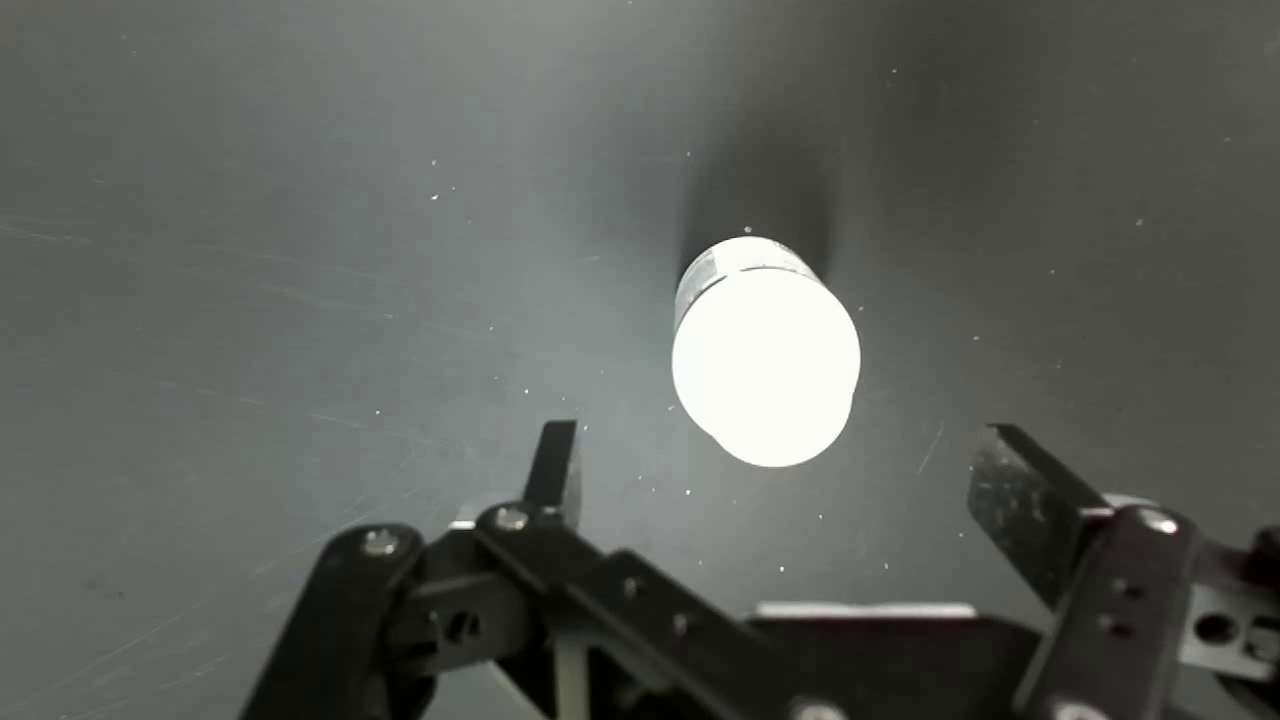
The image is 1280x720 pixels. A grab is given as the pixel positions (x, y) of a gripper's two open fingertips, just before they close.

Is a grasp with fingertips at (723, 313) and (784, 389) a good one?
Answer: No

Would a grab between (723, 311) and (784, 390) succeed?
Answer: No

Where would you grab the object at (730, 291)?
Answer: [[645, 389], [880, 310]]

